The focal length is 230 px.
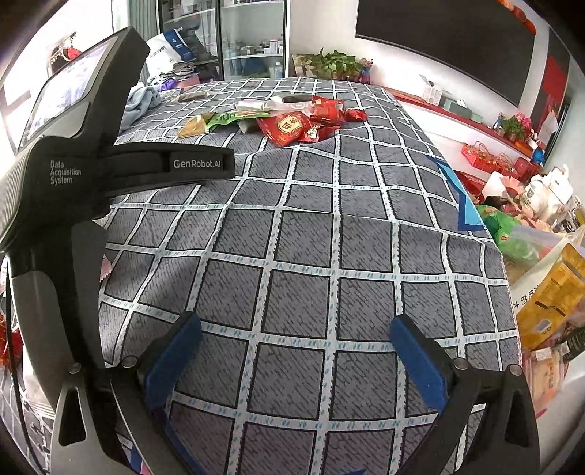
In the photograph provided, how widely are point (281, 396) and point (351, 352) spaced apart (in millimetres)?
39

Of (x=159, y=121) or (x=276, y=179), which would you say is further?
(x=159, y=121)

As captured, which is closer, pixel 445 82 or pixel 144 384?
pixel 144 384

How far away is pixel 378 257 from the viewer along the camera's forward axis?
0.419 ft

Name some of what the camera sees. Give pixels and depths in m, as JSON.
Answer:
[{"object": "red packets", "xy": [293, 126], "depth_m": 0.210}]

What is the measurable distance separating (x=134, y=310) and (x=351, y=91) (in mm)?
440

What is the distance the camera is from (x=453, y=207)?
155mm

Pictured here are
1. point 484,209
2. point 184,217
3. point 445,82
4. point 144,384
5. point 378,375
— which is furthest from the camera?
point 445,82

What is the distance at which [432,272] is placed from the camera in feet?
0.40

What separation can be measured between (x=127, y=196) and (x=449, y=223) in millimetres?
269

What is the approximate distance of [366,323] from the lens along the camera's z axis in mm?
106

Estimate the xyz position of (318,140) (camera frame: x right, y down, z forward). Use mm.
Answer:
(24, -108, 207)

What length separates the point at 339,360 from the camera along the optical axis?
0.10 m

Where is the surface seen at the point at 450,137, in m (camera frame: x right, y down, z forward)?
(1.389, -0.993, 1.466)

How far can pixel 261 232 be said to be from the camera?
0.446 ft

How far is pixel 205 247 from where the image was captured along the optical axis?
0.13 metres

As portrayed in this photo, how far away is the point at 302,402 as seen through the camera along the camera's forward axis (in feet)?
0.28

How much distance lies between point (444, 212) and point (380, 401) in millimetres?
145
